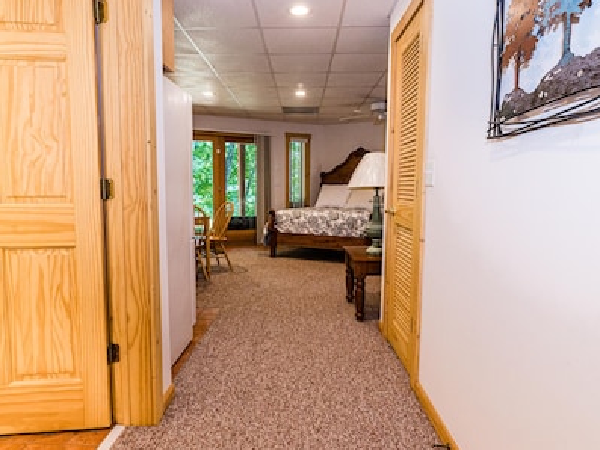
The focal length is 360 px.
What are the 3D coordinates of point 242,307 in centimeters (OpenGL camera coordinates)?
(-56, -79, -349)

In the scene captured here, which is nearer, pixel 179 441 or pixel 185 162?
pixel 179 441

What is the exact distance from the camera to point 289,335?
9.26 feet

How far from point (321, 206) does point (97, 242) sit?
17.8ft

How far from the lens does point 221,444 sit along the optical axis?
162cm

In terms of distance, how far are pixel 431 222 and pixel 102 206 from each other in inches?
61.7

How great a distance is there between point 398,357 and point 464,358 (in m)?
1.06

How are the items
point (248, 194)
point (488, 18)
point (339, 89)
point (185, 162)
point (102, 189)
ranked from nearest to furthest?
1. point (488, 18)
2. point (102, 189)
3. point (185, 162)
4. point (339, 89)
5. point (248, 194)

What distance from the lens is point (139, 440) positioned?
1.63 m

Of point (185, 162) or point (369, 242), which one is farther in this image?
point (369, 242)

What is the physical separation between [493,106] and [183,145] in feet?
6.25

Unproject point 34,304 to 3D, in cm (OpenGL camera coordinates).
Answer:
(-120, -36, -159)

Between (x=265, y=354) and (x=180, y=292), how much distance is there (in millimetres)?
729

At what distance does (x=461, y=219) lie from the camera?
1.51 m

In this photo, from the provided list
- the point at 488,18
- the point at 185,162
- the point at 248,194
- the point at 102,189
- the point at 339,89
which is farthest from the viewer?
the point at 248,194

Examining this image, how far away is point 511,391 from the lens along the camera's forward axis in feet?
3.75

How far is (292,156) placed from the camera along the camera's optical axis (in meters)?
7.38

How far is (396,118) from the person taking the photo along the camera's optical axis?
2.63m

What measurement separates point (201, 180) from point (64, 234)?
547cm

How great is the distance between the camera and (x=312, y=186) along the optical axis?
7526mm

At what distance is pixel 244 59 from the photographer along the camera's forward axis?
3.70 meters

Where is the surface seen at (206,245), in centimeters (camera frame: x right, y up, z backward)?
(-122, -26, -462)

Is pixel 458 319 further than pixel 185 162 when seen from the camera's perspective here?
No
